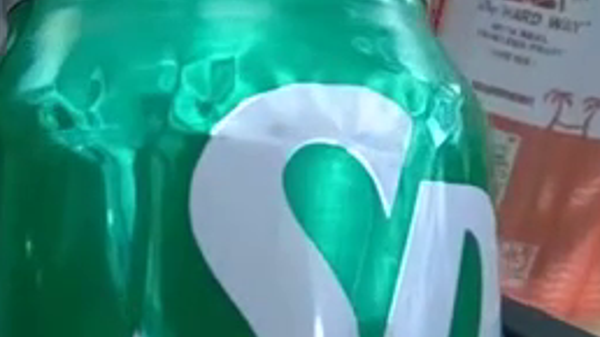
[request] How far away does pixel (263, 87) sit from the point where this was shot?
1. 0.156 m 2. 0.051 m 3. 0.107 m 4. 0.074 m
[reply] 4. 0.074 m
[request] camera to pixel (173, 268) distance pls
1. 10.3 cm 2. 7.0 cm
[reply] 2. 7.0 cm
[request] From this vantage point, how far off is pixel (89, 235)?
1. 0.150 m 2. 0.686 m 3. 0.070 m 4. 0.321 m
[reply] 3. 0.070 m
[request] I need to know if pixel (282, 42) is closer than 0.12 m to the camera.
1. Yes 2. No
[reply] 1. Yes
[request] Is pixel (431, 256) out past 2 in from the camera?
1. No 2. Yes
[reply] 2. Yes
